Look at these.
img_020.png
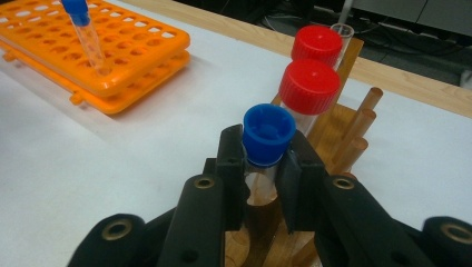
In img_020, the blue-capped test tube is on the left.
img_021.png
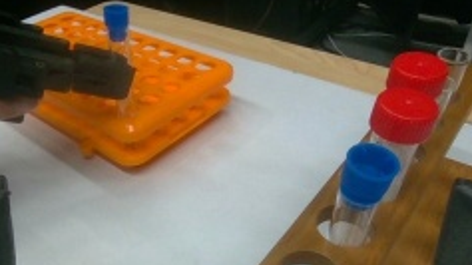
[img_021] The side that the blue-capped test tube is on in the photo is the right.
